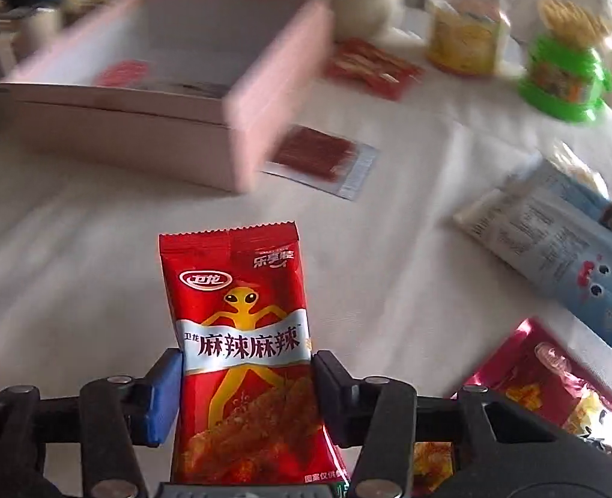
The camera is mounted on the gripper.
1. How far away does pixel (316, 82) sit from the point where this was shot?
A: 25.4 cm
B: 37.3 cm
B
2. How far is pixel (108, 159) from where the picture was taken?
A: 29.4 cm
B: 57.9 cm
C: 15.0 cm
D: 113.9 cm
A
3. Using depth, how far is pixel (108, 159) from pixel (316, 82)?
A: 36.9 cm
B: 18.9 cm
B
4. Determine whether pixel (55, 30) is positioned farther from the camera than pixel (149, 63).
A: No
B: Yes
B
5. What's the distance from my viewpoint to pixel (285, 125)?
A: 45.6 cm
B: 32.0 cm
B
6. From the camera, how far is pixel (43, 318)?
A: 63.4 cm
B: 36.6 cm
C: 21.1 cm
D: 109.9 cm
C
